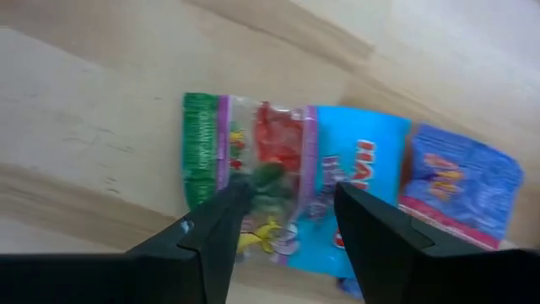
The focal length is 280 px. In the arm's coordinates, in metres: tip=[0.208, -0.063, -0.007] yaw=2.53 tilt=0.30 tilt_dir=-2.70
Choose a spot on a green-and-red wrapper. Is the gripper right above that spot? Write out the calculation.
Green-and-red wrapper: pixel (252, 172)
Going straight down, the gripper lands at: (294, 196)
Error right in the picture ≈ -0.016 m
Error up in the picture ≈ 0.009 m
Picture right, in the arm's axes = (cos(yaw), sin(yaw)) = (cos(2.53), sin(2.53)) = (-0.819, 0.574)
Picture up, in the arm's axes = (-sin(yaw), cos(yaw)) = (-0.574, -0.819)
Move = error right · picture right + error up · picture up = -0.016 · (-0.819, 0.574) + 0.009 · (-0.574, -0.819) = (0.008, -0.017) m
Goal = tip + move = (0.208, -0.063) + (0.008, -0.017) = (0.216, -0.080) m
Length of the move = √(0.008² + (-0.017)²) = 0.019 m
Lined up (within 0.02 m)? 0.019 < 0.02, so yes
